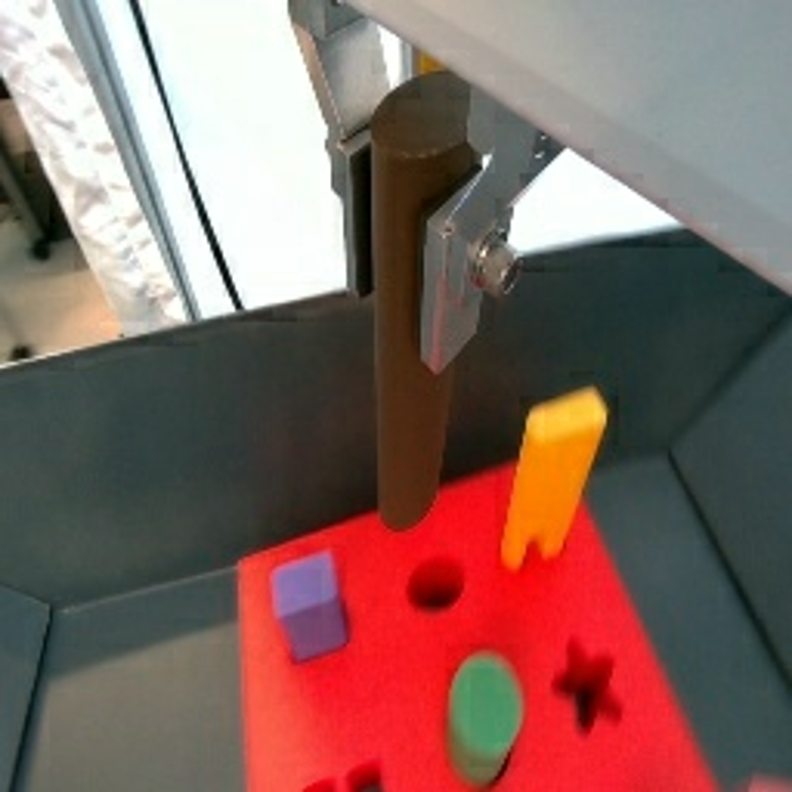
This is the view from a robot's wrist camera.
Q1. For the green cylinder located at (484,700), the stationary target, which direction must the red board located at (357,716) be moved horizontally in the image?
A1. right

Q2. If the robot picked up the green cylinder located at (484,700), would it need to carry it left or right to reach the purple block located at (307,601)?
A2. left

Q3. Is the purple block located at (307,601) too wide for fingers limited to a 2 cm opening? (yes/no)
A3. Yes

